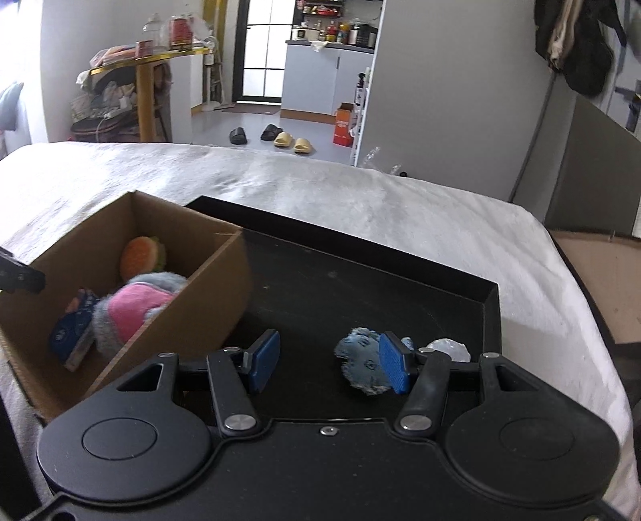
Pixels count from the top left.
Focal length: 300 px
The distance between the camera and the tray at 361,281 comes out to 32.6cm.
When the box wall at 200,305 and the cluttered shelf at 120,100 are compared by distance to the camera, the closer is the box wall.
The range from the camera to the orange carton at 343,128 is 189.3cm.
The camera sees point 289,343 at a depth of 25.6cm.
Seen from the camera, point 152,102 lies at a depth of 90.9cm.
